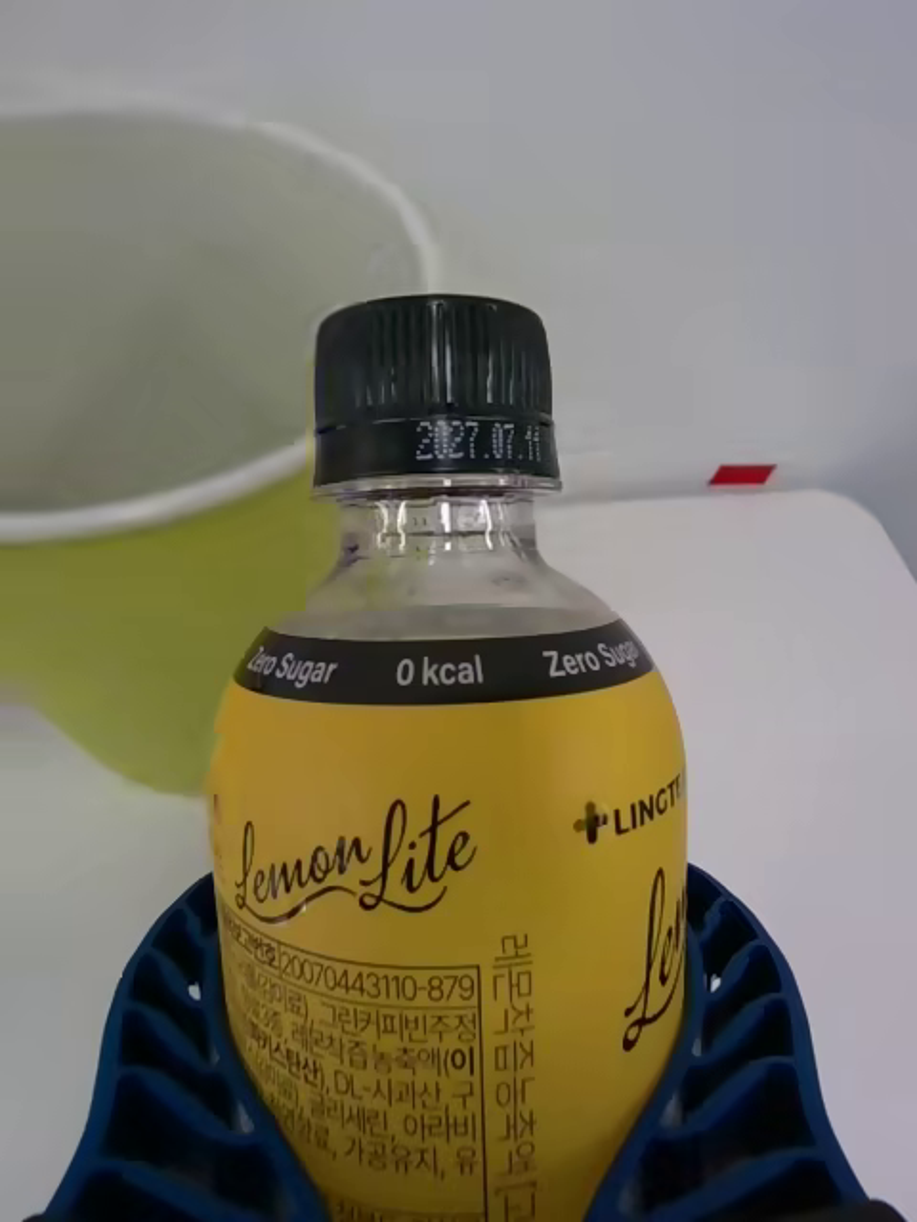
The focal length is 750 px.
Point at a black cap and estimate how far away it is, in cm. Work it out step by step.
Position in the image: (434, 384)
Edge pixels: (432, 294), (436, 474)
Size in pixels = √((436 − 432)² + (474 − 294)²) = 180 px
Actual size ≈ 3.1 cm
Depth = focal length × actual size / size in pixels = 750 × 3.1 / 180 = 12.9 cm
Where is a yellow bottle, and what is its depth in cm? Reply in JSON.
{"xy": [449, 842], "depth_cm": 11.1}
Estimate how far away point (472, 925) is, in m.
0.111
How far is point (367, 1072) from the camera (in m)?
0.114
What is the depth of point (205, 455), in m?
0.388
